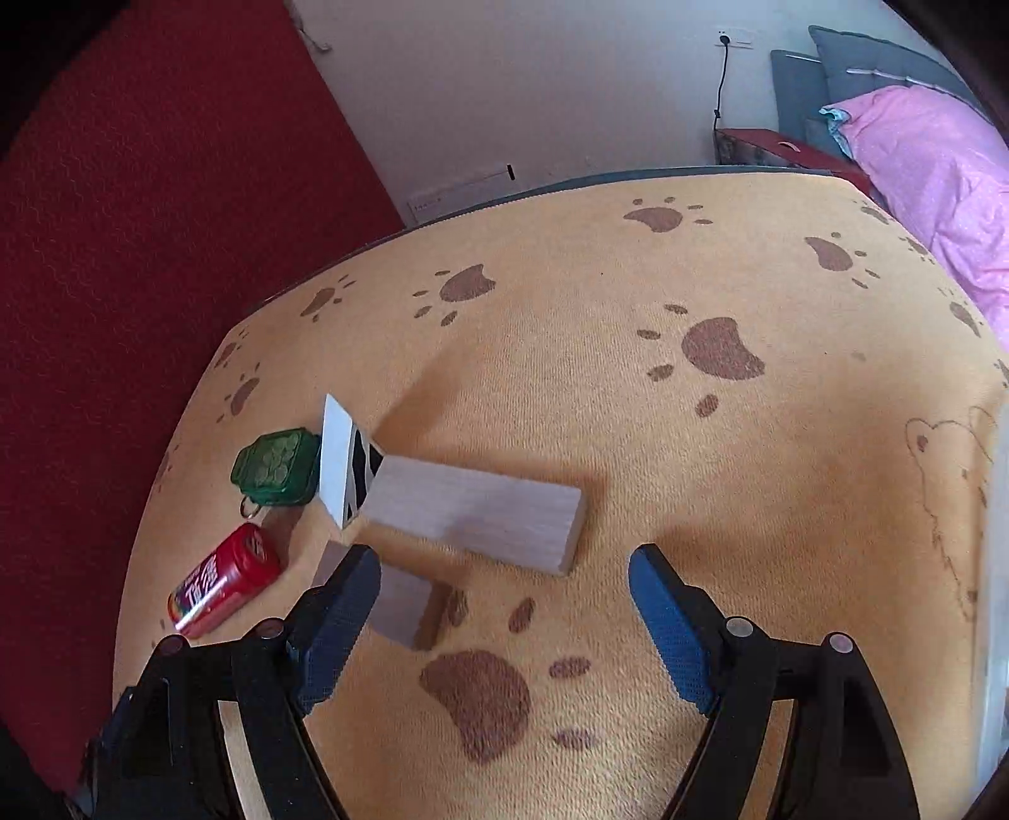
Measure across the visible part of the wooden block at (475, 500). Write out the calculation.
Actual size ≈ 2.9 cm
Endpoints: (464, 548), (483, 472)
Apparent size = √((483 - 464)² + (548 - 472)²) = 78 px
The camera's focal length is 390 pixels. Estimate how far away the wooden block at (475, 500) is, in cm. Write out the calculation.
Distance from the camera = focal length × actual size / apparent size = 390 × 2.9 / 78 = 14.5 cm
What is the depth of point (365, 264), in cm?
32.9
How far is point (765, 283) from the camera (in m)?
0.169
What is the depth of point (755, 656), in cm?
5.8
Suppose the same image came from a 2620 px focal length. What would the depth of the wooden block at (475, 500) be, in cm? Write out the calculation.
Distance from the camera = focal length × actual size / apparent size = 2620 × 2.9 / 78 = 97.4 cm
